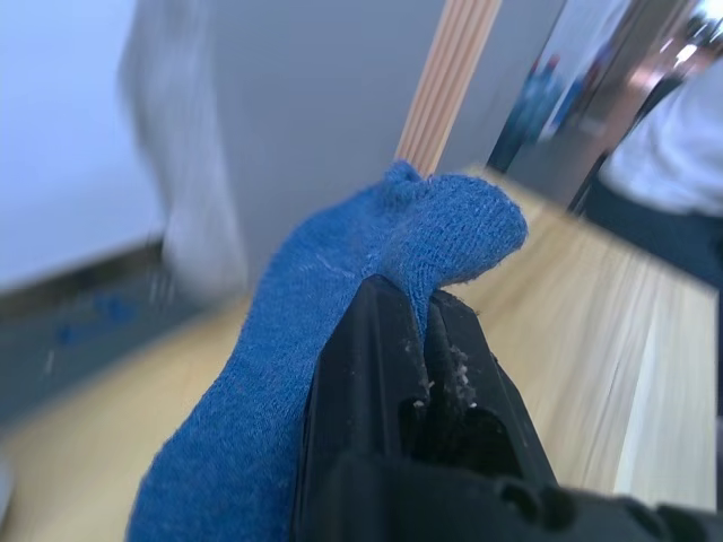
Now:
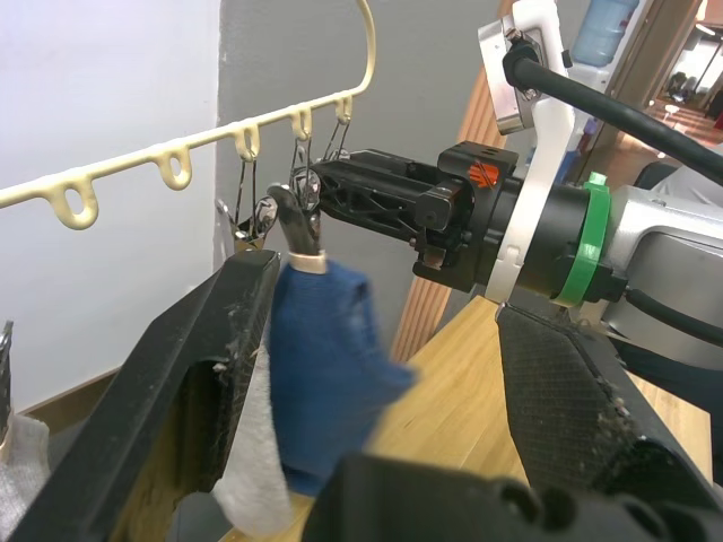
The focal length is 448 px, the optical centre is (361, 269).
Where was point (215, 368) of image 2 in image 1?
on the gripper
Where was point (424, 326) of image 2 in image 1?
hidden
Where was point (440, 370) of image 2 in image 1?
hidden
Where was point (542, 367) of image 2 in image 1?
on the gripper
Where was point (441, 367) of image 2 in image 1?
hidden
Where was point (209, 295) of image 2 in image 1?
on the gripper
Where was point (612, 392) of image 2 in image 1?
on the gripper
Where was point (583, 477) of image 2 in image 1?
on the gripper
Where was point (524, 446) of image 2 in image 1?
on the gripper
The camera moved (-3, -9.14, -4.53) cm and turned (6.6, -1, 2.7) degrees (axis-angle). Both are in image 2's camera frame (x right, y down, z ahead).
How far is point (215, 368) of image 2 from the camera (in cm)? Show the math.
Same point in image 1: it moves with the camera, so can't triangulate
Estimated depth ~ 6.2 cm
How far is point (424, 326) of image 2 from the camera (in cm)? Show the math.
Same point in image 1: hidden, so can't triangulate
Estimated depth ~ 68.6 cm
